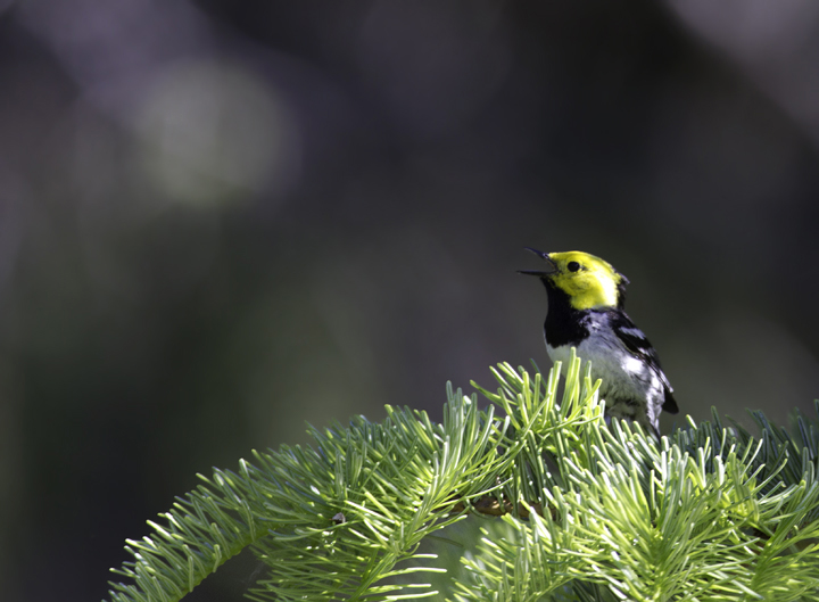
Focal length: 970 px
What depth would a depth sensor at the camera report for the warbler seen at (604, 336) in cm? around 32.6 cm
